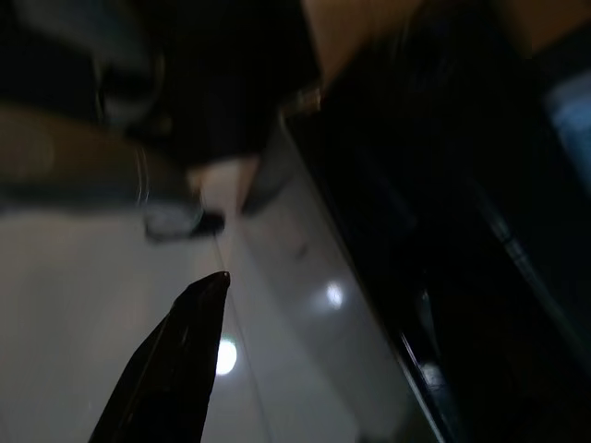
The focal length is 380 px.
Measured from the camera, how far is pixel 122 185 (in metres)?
0.40

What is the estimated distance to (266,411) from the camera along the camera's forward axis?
704 millimetres

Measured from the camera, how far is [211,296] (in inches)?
3.72

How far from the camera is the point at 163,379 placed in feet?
0.23

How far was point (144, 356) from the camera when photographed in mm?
77

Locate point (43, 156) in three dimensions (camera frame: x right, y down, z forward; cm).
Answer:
(-22.1, -5.1, 32.2)

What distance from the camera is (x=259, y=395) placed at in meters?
0.71

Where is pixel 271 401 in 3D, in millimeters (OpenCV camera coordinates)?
(-49, 356, 708)

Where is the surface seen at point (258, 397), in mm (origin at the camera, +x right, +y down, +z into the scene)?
(-76, 347, 709)

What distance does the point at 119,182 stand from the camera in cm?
39.9

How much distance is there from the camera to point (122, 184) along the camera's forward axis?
1.324 ft

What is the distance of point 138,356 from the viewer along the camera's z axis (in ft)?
0.26
